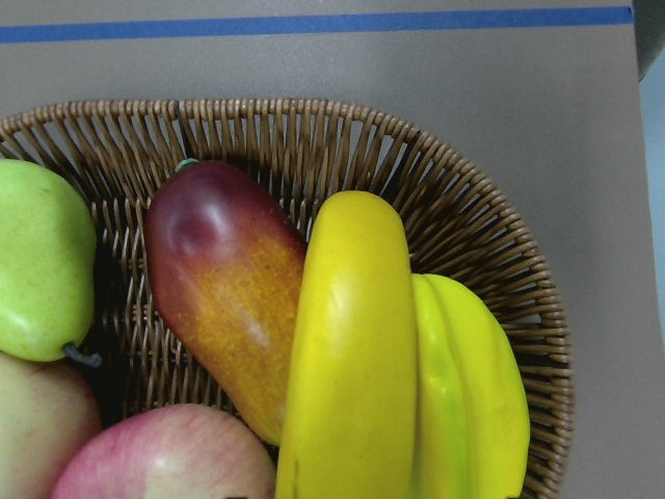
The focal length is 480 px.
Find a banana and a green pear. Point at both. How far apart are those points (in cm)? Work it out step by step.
Banana: pixel (349, 425), depth ≈ 12.3 cm
Green pear: pixel (47, 226), depth ≈ 18.3 cm
Difference across the image ≈ 12.6 cm
Depth difference = 18.3 - 12.3 = 6.0 cm
Total distance = sqrt(difference across the image^2 + depth difference^2) = sqrt(12.6^2 + 6.0^2) = 14.0 cm
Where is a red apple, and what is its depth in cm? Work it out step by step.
Pixel: (181, 451)
Opposite edges: (79, 451), (266, 451)
Size in pixels = 266 - 79 = 187 px
True size ≈ 6.2 cm
Distance = focal length * true size / size in pixels = 480 * 6.2 / 187 = 15.9 cm
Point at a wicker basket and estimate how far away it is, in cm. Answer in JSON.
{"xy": [310, 150], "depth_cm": 21.0}
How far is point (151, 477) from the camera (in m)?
0.150
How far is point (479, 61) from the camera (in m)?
0.244
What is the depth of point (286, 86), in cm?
24.9
